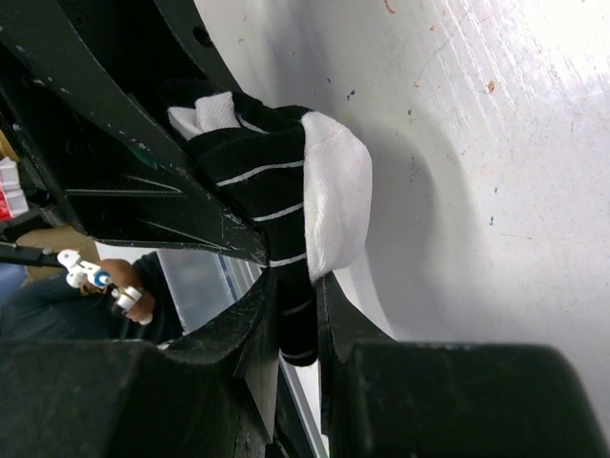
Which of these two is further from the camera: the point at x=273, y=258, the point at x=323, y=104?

the point at x=323, y=104

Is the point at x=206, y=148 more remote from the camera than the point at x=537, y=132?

yes

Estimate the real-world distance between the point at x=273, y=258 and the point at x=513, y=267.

75mm

